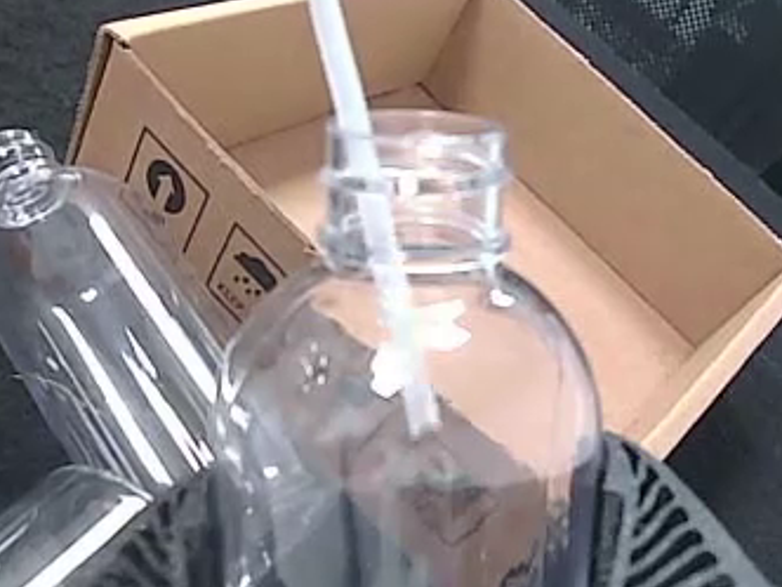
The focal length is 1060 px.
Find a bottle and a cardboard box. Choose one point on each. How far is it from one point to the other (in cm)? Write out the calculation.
Bottle: pixel (90, 307), depth ≈ 22.2 cm
Cardboard box: pixel (158, 121), depth ≈ 25.0 cm
Offset in the image plane ≈ 4.4 cm
Depth offset = 25.0 − 22.2 = 2.8 cm
Distance = √(offset in the image plane² + depth offset²) = √(4.4² + 2.8²) = 5.2 cm
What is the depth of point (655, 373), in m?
0.347
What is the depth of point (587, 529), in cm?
12.9
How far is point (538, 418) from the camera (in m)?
0.127
